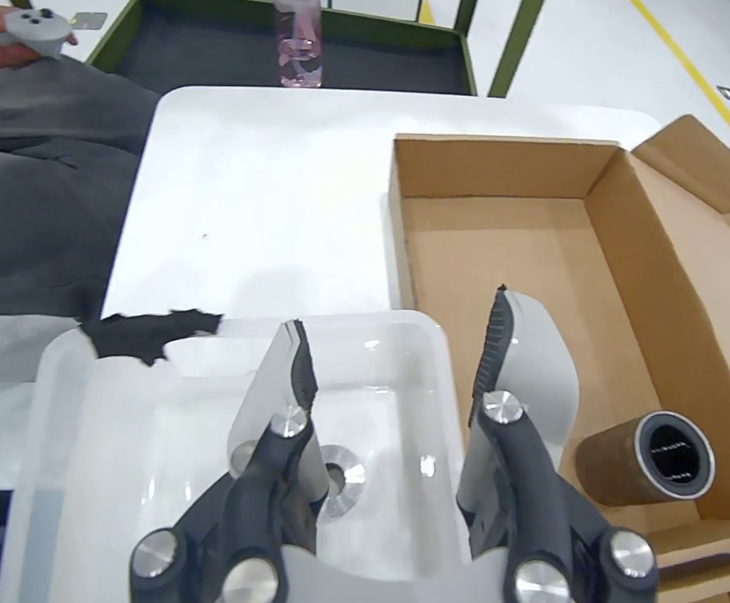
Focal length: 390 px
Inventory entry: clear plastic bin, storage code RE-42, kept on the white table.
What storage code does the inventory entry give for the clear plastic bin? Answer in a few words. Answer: RE-42
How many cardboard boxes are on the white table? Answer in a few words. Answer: One cardboard box
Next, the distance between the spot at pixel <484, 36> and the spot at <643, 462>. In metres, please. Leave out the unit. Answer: 2.046
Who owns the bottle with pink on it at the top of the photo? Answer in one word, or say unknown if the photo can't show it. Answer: Unknown
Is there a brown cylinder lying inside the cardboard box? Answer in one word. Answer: Yes
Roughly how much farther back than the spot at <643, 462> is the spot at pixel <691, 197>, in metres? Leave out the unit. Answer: 0.166
